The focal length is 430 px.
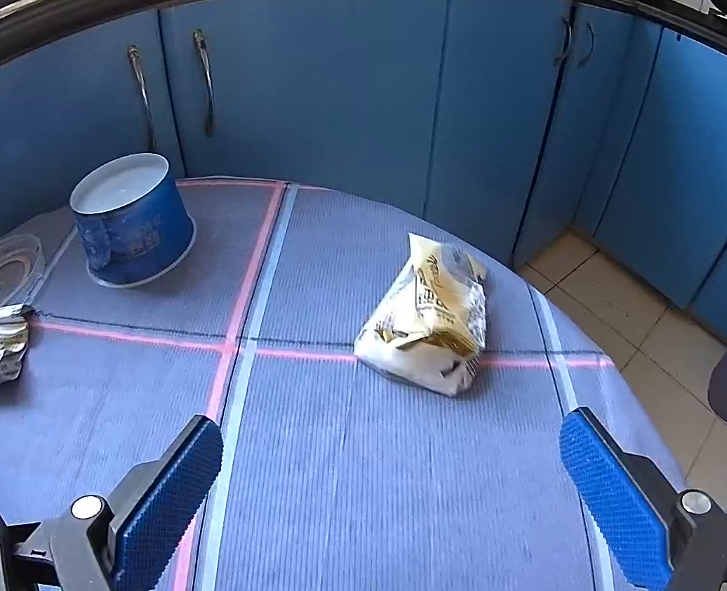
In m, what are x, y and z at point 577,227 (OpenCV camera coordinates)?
(0.678, -0.217, 1.244)

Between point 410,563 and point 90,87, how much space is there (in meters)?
0.418

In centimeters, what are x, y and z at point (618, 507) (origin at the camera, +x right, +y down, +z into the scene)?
(5.3, 4.5, 7.2)

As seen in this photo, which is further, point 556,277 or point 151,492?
point 556,277

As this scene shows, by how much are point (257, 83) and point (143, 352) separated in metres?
0.317

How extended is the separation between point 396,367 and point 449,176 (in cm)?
57.9

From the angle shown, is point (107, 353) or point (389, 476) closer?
point (389, 476)

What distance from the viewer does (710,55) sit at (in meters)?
0.647

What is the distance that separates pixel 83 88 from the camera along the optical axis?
0.954ft

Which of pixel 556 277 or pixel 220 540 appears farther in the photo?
pixel 556 277

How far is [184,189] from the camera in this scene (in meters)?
0.314

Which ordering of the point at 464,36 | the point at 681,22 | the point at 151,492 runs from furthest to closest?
1. the point at 681,22
2. the point at 464,36
3. the point at 151,492

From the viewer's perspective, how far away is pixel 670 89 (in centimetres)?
78.6

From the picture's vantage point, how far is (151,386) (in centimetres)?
19.6

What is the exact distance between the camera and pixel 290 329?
22.4cm

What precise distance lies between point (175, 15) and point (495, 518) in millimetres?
440

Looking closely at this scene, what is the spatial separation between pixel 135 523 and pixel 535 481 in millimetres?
159

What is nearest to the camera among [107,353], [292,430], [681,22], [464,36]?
[292,430]

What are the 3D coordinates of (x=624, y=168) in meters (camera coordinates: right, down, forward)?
(0.726, -0.357, 1.011)

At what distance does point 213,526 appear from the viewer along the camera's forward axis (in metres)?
0.151

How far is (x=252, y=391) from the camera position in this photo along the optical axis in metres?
0.197

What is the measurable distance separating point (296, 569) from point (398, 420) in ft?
0.264

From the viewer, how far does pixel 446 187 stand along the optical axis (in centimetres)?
72.6
